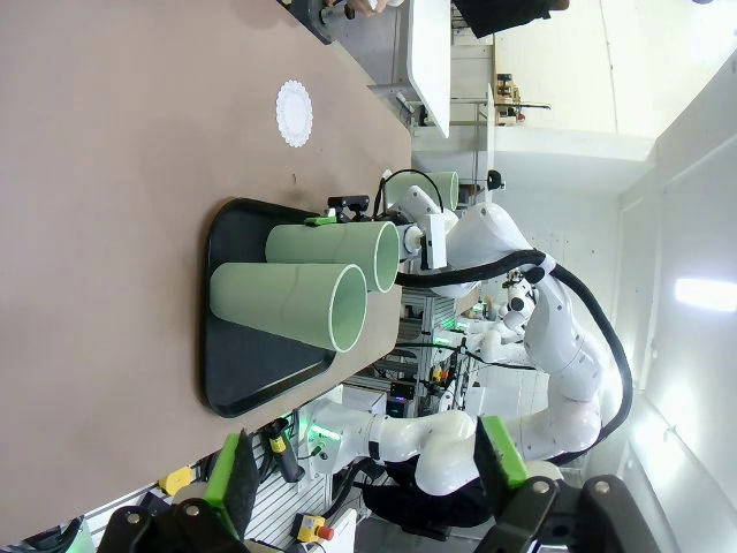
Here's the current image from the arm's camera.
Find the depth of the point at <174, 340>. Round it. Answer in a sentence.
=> The camera is 0.40 m from the point at <174, 340>.
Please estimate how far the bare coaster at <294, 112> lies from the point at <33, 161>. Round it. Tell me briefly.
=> 0.39 m
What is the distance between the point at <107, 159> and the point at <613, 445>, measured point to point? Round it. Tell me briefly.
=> Roughly 4.96 m.
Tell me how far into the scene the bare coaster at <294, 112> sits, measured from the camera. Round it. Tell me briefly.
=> Around 0.56 m.
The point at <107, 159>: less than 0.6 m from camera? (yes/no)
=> Yes.
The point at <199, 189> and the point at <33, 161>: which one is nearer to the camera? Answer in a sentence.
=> The nearer one is the point at <33, 161>.
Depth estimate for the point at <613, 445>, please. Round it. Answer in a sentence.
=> It's 3.80 m away.
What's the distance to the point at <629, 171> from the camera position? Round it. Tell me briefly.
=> About 3.49 m from the camera.
